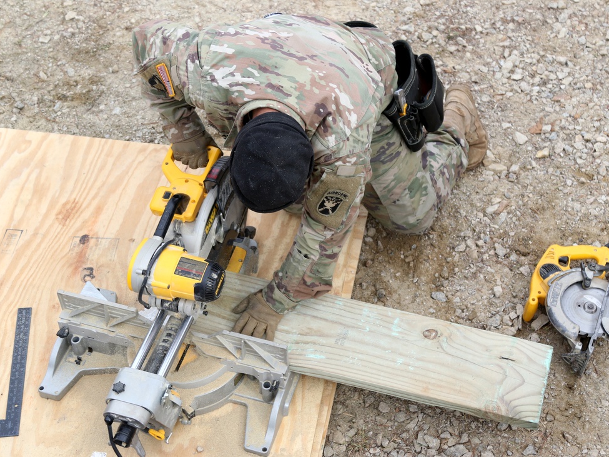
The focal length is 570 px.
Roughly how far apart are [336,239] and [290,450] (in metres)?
0.99

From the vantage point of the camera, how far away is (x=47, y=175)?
354 cm

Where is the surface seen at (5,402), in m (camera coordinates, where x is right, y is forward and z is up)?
(-1.41, 2.68, -0.82)

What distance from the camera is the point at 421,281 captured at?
3536mm

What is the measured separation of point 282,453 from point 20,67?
4.03 metres

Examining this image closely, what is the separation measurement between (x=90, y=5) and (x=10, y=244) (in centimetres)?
292

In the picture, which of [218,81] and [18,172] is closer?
[218,81]

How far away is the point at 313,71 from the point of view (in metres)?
2.39

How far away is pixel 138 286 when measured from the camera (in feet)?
7.80

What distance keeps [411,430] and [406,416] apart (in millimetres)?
77

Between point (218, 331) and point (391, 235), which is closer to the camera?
point (218, 331)

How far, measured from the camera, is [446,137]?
370 cm

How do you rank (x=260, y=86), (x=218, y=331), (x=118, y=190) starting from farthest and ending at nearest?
(x=118, y=190) → (x=218, y=331) → (x=260, y=86)

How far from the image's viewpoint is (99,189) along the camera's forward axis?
3498mm

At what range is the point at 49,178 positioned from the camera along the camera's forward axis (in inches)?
139

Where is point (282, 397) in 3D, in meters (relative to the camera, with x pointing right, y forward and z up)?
(-0.10, 2.59, -0.77)

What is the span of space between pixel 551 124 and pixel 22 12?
4.68 m

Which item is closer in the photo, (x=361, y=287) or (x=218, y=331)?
(x=218, y=331)

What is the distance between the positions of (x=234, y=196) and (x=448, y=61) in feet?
8.43

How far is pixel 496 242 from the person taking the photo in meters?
3.65

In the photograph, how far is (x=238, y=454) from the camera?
2552 millimetres

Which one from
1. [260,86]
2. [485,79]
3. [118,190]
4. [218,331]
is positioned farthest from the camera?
[485,79]

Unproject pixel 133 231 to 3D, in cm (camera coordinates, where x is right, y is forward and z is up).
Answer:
(-100, 331, -1)
